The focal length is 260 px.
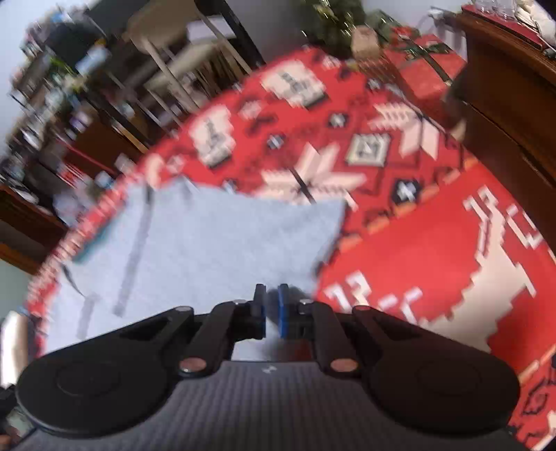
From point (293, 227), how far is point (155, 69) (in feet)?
6.179

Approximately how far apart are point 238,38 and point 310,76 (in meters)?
1.350

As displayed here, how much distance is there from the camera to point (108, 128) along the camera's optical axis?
1468mm

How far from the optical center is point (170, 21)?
715 mm

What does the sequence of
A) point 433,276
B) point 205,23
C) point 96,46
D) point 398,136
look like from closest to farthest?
point 433,276, point 398,136, point 205,23, point 96,46

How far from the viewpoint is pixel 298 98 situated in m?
0.274

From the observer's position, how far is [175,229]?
0.256 metres

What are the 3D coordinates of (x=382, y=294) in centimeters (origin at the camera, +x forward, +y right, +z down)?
(14.3, 7.0, 4.1)

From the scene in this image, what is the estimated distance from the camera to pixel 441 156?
0.160 m

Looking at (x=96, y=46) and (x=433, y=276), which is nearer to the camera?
(x=433, y=276)

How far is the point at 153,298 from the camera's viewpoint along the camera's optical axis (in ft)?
0.748

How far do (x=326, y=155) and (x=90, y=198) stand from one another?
83.57 inches

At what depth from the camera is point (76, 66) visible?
3.353 ft

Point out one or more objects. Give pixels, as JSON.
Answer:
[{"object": "wooden cabinet", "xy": [514, 104]}]

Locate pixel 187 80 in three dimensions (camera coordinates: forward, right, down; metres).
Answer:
(1.438, -0.529, -0.966)

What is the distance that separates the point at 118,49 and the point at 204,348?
67.69 inches

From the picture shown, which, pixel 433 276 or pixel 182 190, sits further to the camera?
pixel 182 190

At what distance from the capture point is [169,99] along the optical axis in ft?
5.383
